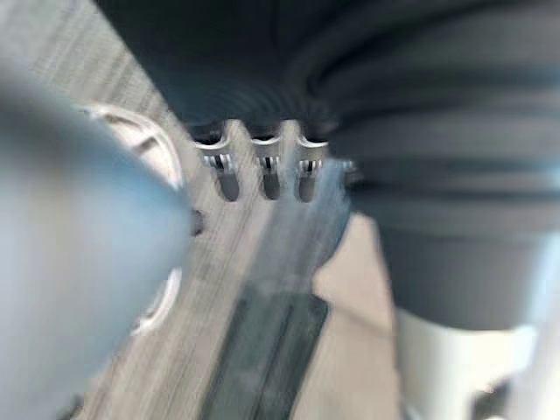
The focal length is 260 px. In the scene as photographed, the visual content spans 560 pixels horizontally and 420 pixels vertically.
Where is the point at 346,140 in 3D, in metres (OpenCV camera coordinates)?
(0.015, -0.020, 0.067)

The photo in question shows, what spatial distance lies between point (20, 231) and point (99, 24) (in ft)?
2.190

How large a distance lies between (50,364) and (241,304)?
526 mm

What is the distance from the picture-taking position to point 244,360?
1.895 ft

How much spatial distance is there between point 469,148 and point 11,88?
0.134m

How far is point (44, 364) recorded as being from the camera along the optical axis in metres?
0.076

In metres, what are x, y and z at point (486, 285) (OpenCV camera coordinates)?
(0.048, 0.016, 0.064)

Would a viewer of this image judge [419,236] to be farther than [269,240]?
No

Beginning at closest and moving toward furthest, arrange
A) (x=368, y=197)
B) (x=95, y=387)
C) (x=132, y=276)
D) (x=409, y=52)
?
1. (x=409, y=52)
2. (x=368, y=197)
3. (x=132, y=276)
4. (x=95, y=387)

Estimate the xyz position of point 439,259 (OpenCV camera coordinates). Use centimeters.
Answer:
(3.8, 1.0, 6.6)

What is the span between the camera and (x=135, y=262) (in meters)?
0.103

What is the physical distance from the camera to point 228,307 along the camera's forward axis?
22.46 inches

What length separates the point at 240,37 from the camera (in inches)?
2.38

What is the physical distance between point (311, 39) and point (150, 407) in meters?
0.661

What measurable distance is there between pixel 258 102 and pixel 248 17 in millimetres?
24

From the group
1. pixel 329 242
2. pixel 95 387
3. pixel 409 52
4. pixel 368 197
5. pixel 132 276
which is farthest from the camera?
pixel 329 242

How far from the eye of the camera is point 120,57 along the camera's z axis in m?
0.527

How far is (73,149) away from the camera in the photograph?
87 mm

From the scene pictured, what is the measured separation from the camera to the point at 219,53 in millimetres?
66

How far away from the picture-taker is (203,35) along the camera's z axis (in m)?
0.063

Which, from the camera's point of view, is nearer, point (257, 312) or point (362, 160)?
point (362, 160)

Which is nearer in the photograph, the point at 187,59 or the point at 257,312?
the point at 187,59

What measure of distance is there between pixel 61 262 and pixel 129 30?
65 mm
